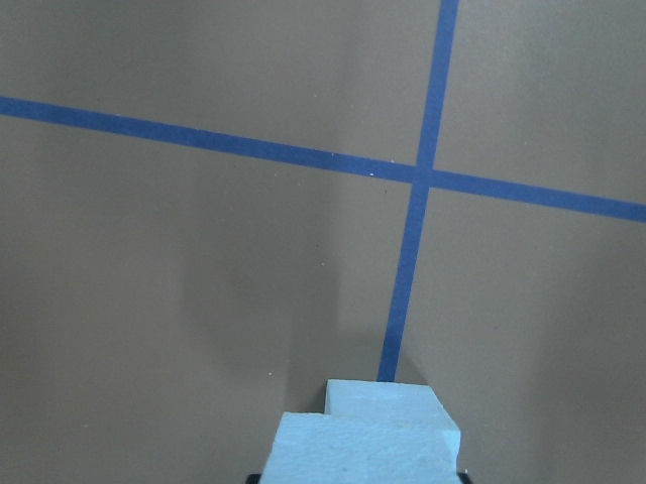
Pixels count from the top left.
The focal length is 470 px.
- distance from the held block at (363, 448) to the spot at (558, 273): 7.1 in.
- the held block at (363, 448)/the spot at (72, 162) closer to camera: The held block at (363, 448).
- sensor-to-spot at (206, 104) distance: 10.2 in.
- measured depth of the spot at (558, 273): 10.6 in.
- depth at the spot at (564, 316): 10.7 in.
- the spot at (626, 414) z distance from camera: 10.9 in.
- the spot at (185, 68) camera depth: 10.1 in.
